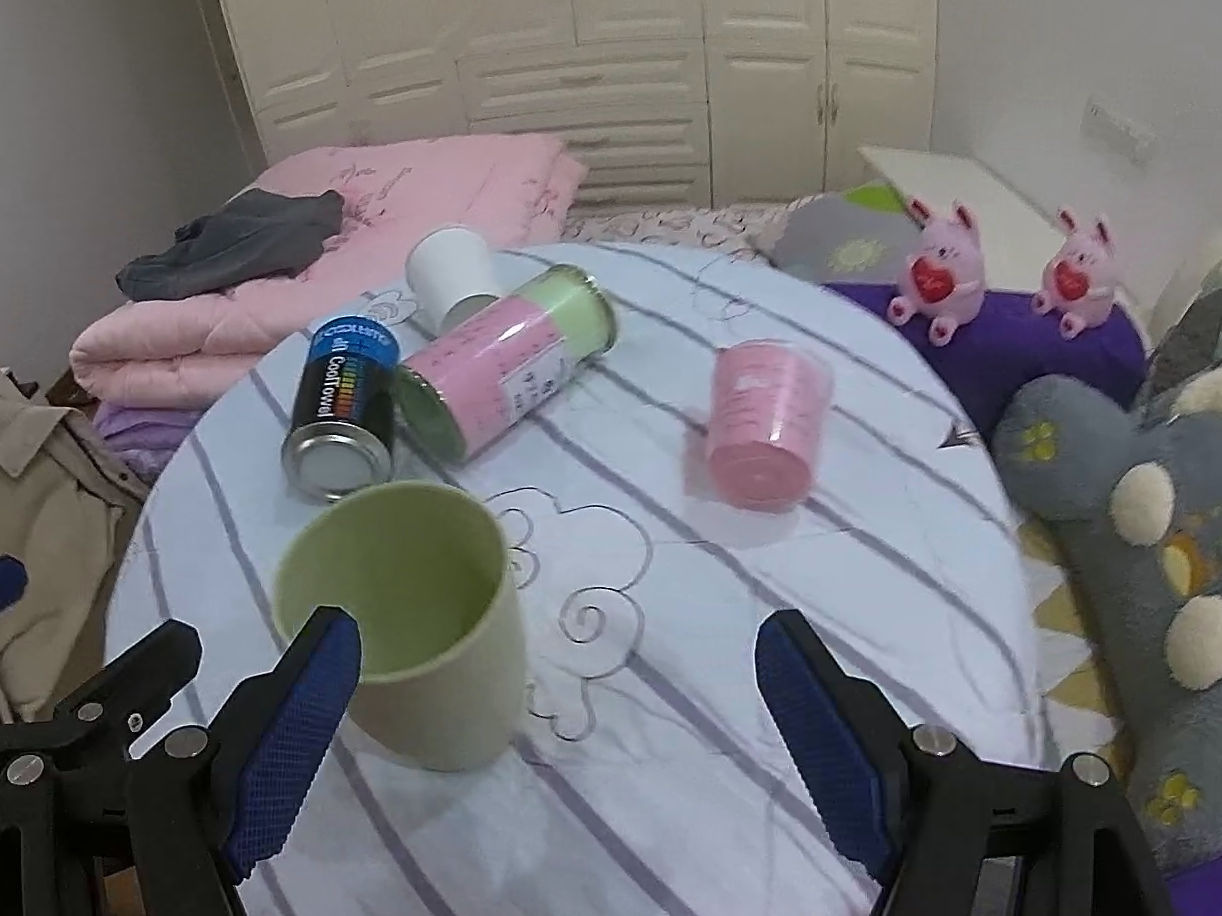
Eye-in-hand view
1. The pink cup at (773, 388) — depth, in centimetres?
Approx. 28.7 centimetres.
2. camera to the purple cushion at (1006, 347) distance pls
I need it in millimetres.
Approx. 602 millimetres.
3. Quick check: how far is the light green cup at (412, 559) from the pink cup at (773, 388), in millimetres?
Approx. 186 millimetres.
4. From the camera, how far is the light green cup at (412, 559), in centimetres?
Approx. 22.5 centimetres.
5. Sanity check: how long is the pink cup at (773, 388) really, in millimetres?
Approx. 87 millimetres.
